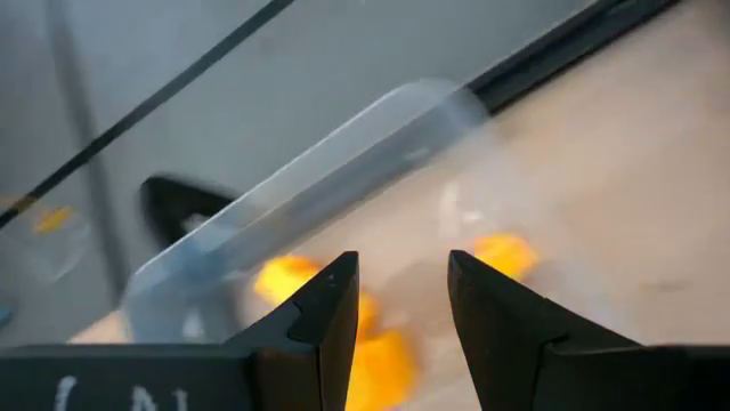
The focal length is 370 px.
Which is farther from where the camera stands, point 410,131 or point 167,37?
point 167,37

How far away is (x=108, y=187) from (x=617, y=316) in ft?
5.840

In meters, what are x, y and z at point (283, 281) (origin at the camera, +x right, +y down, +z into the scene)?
(-0.047, 0.040, 0.205)

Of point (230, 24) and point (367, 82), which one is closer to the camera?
point (367, 82)

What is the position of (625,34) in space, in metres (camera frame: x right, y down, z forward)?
(0.142, -0.096, 0.202)

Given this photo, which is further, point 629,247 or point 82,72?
point 82,72

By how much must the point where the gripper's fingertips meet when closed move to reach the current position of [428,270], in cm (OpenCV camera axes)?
(2.5, 1.7, 10.8)

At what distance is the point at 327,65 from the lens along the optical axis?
48.67 inches

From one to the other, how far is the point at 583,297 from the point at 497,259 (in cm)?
5.9

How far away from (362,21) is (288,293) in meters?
1.224

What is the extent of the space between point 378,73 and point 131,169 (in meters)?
1.063

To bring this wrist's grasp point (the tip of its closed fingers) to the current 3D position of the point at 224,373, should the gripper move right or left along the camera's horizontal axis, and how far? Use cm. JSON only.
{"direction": "left", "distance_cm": 2.4}

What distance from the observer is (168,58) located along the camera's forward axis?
153.4 cm

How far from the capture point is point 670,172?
0.185 meters

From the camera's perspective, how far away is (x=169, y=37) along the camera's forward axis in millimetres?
1555

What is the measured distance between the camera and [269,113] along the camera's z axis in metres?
1.284

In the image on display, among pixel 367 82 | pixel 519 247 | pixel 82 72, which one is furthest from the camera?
pixel 82 72

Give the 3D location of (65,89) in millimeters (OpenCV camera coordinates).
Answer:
(-1446, -571, 1747)

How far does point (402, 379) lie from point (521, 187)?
126 millimetres

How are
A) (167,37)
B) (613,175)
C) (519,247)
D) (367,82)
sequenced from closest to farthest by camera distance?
(519,247) → (613,175) → (367,82) → (167,37)

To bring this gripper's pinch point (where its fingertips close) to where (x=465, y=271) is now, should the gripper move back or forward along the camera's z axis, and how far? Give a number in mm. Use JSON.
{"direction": "back", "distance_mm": 19}

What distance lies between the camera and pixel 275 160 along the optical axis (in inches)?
48.86

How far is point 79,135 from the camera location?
1650 millimetres

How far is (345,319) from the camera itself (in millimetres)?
80

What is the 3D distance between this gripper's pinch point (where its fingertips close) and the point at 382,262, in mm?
119

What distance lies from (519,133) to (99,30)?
219.7cm

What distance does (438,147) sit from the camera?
0.737 feet
